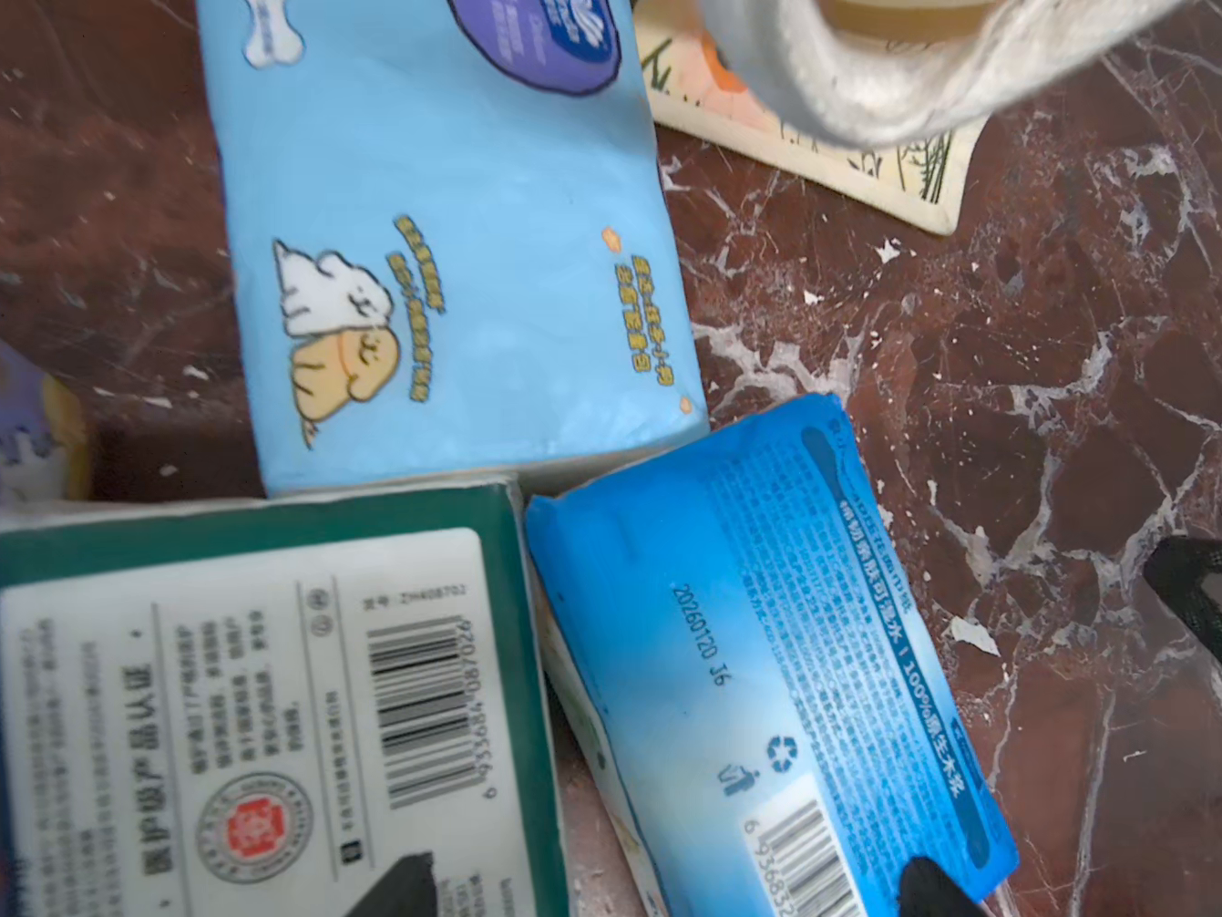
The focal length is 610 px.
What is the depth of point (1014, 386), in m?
0.29
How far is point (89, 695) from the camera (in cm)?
10.1
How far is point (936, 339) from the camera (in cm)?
27.1
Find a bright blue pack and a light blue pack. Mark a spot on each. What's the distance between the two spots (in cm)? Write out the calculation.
Bright blue pack: at (748, 664), depth ≈ 13.5 cm
Light blue pack: at (444, 238), depth ≈ 13.2 cm
Difference across the image ≈ 10.8 cm
Depth difference = 13.5 - 13.2 = 0.3 cm
Distance = √(difference across the image² + depth difference²) = √(10.8² + 0.3²) = 10.8 cm
